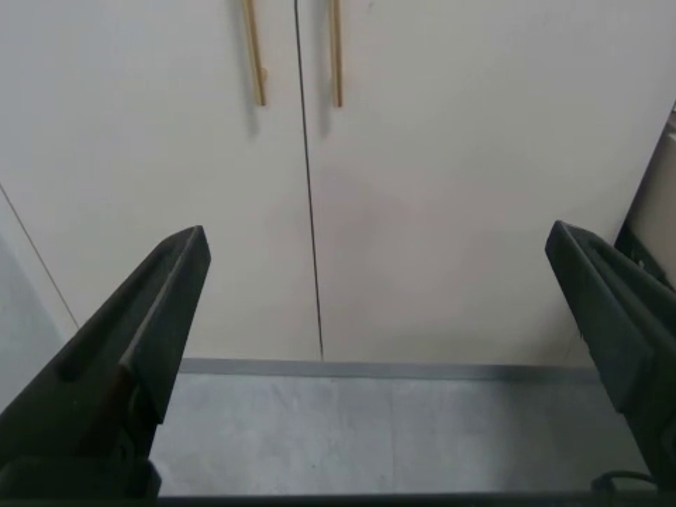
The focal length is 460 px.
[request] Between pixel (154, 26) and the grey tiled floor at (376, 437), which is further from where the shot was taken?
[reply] The grey tiled floor at (376, 437)
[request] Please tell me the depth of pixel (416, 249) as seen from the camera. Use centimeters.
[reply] 58.6cm
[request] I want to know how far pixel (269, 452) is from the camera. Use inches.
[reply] 28.3in
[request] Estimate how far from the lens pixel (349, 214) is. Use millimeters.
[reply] 557mm
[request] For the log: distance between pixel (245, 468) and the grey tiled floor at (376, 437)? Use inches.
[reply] 8.3in
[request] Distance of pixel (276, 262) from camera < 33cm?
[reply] No
